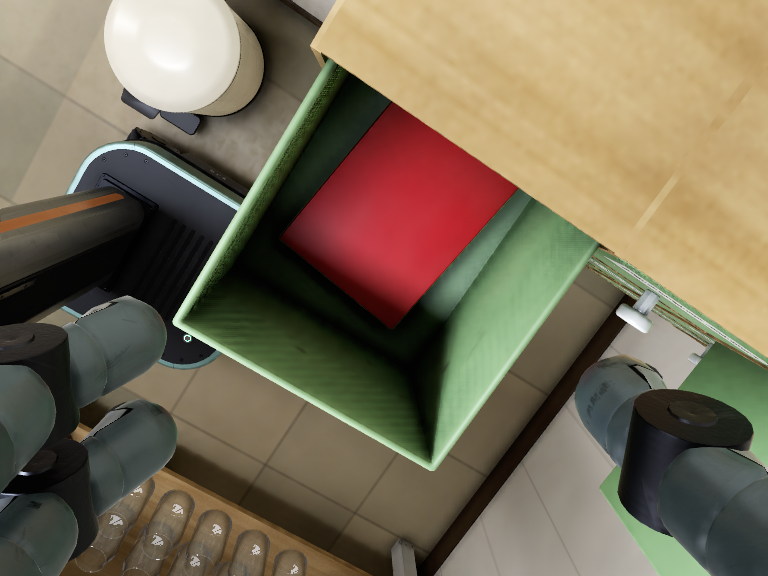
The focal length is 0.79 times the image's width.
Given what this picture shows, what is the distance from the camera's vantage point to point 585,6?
19.5cm

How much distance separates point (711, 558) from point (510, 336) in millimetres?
157

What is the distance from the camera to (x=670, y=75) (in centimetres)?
20.1

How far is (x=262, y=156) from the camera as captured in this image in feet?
5.066

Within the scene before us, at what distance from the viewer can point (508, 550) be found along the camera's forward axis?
1.515 m

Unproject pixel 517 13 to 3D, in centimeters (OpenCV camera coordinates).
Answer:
(4.2, -8.7, 19.4)

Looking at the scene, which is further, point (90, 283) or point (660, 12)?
point (90, 283)

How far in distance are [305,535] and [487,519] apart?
1.791ft

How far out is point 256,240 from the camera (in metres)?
0.314

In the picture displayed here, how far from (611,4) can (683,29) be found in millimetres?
25

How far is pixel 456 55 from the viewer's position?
196 mm

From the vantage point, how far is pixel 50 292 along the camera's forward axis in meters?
0.998

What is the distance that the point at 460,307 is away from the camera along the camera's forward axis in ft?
1.049

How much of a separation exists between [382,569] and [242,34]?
1532 millimetres

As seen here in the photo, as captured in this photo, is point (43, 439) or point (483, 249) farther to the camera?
point (483, 249)

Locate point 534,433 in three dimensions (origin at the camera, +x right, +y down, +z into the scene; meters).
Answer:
(0.418, 0.404, 1.696)

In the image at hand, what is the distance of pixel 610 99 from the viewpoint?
0.202 meters

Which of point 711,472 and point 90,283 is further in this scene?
point 90,283

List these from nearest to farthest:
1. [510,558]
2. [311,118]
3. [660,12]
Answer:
[660,12] < [311,118] < [510,558]

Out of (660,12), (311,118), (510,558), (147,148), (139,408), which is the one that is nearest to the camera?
(139,408)

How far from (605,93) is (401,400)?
159 mm

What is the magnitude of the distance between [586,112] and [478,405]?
11.3 centimetres

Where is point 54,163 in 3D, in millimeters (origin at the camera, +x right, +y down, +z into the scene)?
(-824, -311, 1525)
